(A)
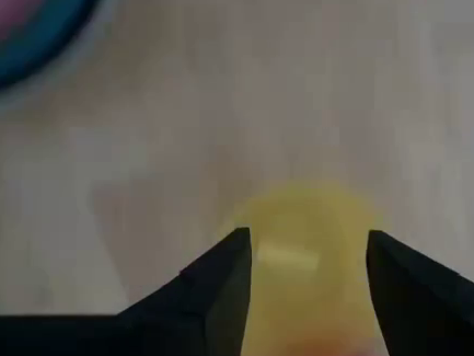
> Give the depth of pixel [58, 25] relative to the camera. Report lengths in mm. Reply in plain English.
It's about 223 millimetres away.
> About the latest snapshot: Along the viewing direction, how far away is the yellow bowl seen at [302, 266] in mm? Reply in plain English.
249 millimetres, roughly.
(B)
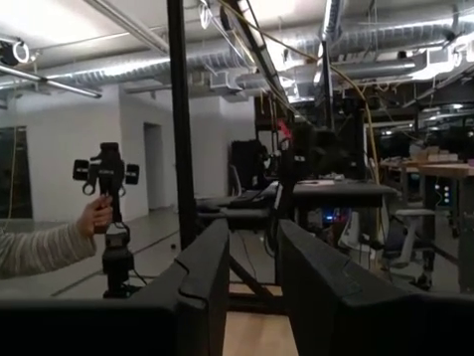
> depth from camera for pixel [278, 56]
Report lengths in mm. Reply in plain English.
Depth: 5034 millimetres.
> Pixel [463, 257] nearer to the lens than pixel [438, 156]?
Yes
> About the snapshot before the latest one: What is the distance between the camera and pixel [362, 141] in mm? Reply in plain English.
Depth: 246 millimetres.
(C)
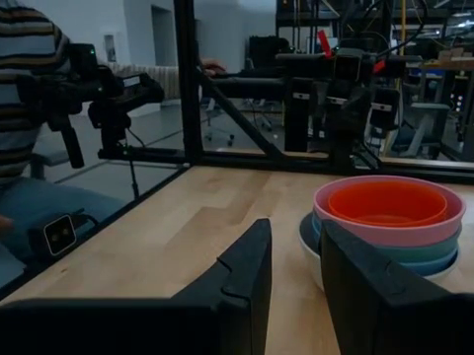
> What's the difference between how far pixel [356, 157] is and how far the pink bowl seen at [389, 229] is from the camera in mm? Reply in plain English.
Pixel [356, 157] sits 459 millimetres further back.
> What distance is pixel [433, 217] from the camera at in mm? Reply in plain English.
I'd say 288 millimetres.
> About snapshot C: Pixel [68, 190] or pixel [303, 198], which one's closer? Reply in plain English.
Should be pixel [303, 198].
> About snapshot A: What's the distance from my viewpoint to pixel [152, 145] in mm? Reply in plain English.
237 millimetres from the camera.
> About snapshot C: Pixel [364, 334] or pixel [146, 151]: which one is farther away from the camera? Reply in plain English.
Farther: pixel [146, 151]
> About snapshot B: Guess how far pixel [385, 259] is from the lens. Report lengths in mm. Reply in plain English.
Somewhere near 2356 millimetres.
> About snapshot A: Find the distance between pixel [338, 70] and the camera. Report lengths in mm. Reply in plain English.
The camera is 240 millimetres from pixel [338, 70].
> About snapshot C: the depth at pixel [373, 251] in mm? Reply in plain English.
The depth is 75 millimetres.
